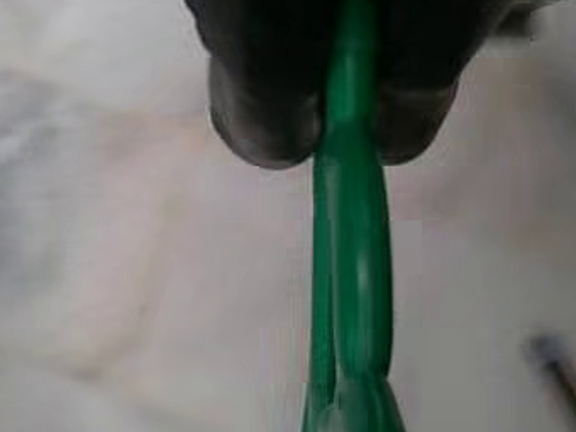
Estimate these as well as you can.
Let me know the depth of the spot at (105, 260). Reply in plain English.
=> Approximately 60.2 cm.
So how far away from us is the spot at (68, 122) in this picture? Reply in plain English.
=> Roughly 60.0 cm.
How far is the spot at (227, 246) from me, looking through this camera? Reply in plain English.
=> Approximately 59.8 cm.
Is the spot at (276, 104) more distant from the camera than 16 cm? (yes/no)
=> no
